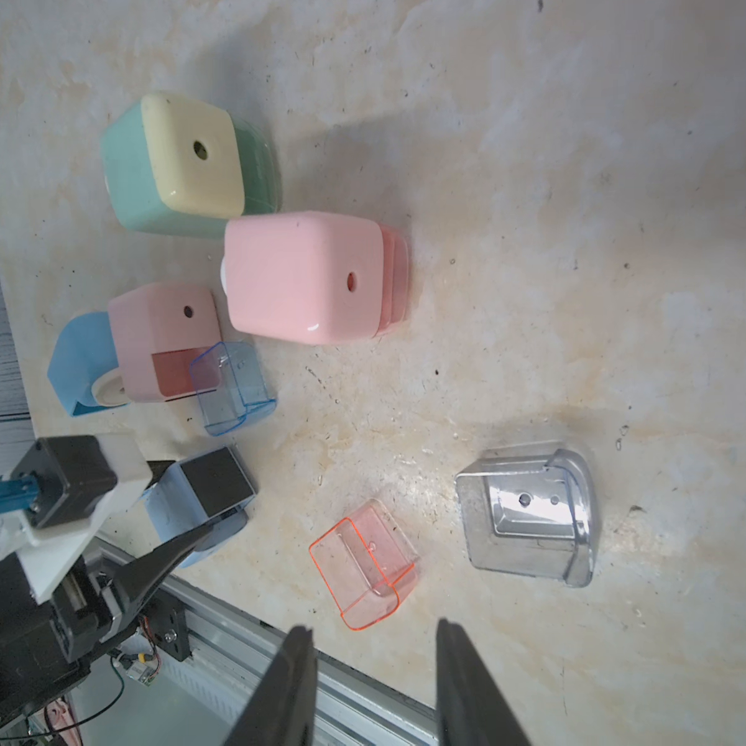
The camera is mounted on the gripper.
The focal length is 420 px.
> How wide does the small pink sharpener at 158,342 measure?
about 7.7 cm
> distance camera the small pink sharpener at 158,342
about 29.1 cm
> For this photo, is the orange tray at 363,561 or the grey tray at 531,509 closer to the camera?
the grey tray
